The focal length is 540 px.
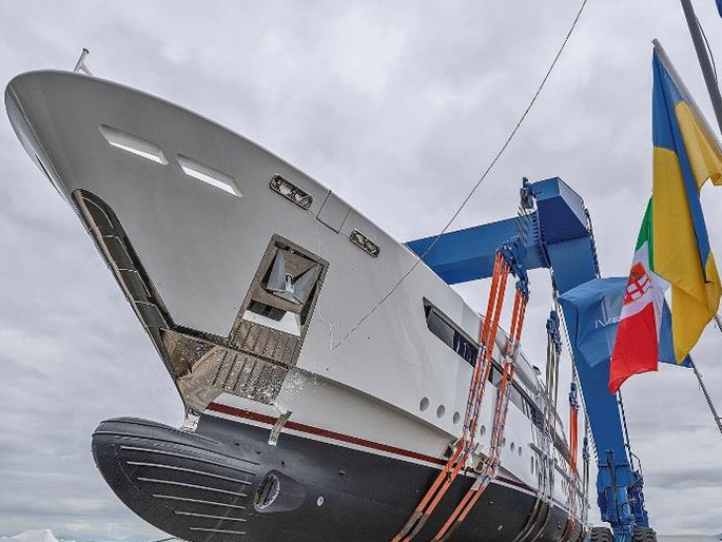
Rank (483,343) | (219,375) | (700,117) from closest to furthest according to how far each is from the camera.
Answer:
(700,117), (219,375), (483,343)

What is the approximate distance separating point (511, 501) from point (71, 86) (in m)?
7.37

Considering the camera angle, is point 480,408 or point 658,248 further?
point 480,408

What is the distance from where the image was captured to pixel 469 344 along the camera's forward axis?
698 cm

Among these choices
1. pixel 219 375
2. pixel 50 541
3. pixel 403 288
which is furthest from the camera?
pixel 50 541

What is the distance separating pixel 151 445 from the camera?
4267 millimetres

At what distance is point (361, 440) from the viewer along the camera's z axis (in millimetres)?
5281

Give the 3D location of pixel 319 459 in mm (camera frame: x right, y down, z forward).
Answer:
(-381, 1756, 5015)

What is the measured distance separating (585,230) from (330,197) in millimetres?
5941

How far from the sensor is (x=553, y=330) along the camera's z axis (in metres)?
9.64

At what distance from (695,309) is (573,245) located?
19.5 ft

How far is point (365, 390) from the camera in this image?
16.9ft

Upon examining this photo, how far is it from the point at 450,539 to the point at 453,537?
52 millimetres

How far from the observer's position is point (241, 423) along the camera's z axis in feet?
15.5

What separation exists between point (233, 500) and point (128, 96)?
3.32 m

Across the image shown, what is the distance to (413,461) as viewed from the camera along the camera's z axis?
5668 millimetres

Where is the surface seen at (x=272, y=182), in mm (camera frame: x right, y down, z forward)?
(-760, -756, 4655)

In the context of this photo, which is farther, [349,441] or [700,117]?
[349,441]

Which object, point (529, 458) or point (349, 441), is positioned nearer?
point (349, 441)

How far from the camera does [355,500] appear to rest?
522cm

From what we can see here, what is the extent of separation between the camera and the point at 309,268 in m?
4.90

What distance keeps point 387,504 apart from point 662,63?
184 inches

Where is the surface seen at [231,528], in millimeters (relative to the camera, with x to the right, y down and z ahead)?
(-1107, 2206, 4620)
